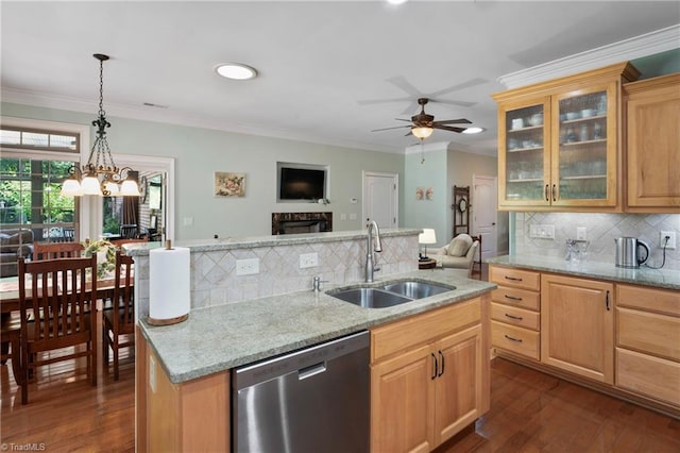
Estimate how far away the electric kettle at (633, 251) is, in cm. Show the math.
Endpoints: (615, 252), (650, 252)
Actual span ≈ 26.5 cm
Span in the image = 650 - 615 = 35 px
Focal length ≈ 350 px
Distance from the camera = focal length × actual span / span in the image = 350 × 26.5 / 35 = 265.0 cm
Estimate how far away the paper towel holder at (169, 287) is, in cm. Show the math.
Endpoints: (168, 239), (168, 325)
Actual span ≈ 35.6 cm
Span in the image = 325 - 239 = 86 px
Distance from the camera = focal length × actual span / span in the image = 350 × 35.6 / 86 = 144.9 cm
